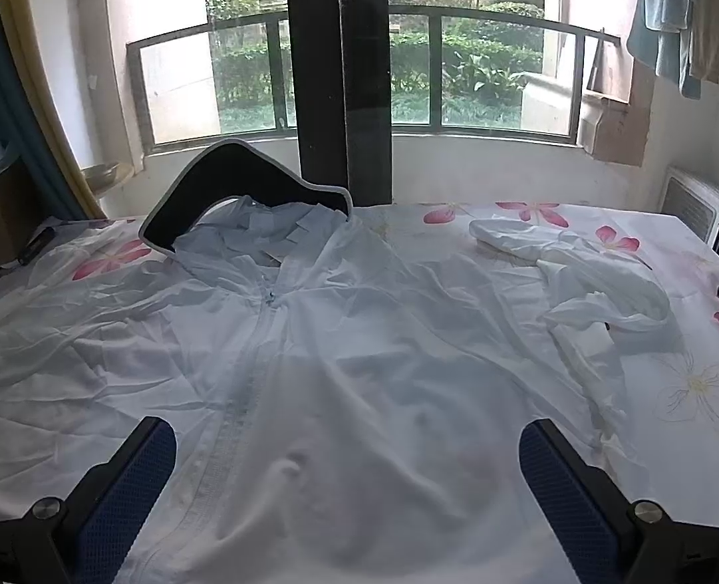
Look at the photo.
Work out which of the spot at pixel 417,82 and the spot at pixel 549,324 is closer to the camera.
spot at pixel 549,324
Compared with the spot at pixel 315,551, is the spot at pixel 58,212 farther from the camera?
yep
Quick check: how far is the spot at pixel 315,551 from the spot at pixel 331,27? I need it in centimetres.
53.7
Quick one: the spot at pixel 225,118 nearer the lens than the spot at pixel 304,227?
nope
